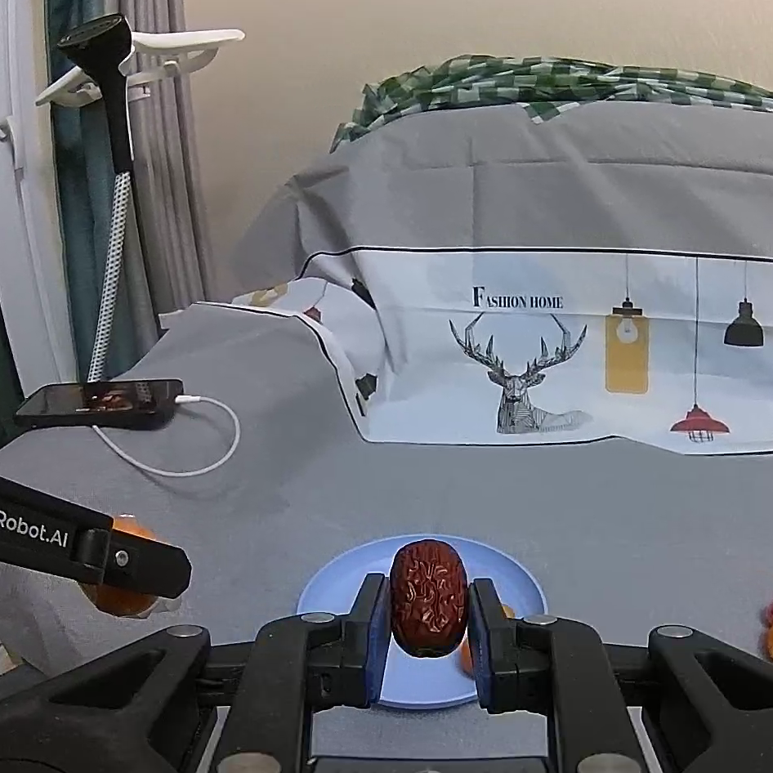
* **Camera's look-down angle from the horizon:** 23 deg
